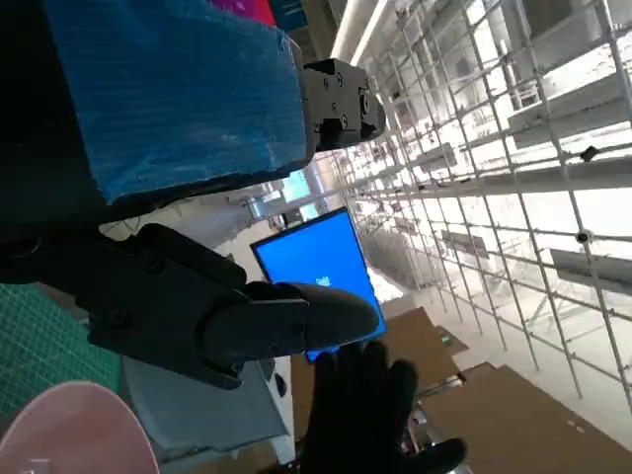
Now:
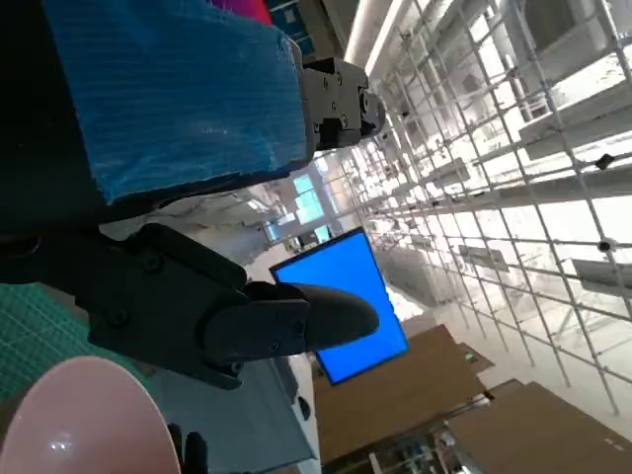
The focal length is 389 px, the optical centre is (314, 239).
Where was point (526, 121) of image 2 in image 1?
[516, 109]
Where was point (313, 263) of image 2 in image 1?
[296, 242]
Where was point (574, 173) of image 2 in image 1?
[558, 164]
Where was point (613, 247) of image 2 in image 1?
[590, 238]
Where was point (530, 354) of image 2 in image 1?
[504, 338]
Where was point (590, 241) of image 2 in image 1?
[568, 232]
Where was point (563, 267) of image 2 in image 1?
[541, 256]
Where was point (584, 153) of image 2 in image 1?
[570, 144]
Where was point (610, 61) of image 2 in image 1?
[603, 53]
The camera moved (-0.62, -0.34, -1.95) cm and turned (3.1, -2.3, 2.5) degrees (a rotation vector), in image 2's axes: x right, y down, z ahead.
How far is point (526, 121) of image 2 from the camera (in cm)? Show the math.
Same point in image 1: (516, 109)
Lens distortion: small
Without the rotation = (516, 109) rotated by (-3.1, 2.3, -2.5) degrees = (527, 120)
Disparity in x = 527 − 526 = 1 px, too small to triangulate
Depth ≈ 332.2 cm
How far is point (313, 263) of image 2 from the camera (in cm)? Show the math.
Same point in image 1: (296, 242)
Lens distortion: small
Without the rotation = (296, 242) rotated by (-3.1, 2.3, -2.5) degrees = (312, 264)
Disparity in x = 312 − 313 = -1 px, too small to triangulate
Depth ≈ 136.6 cm
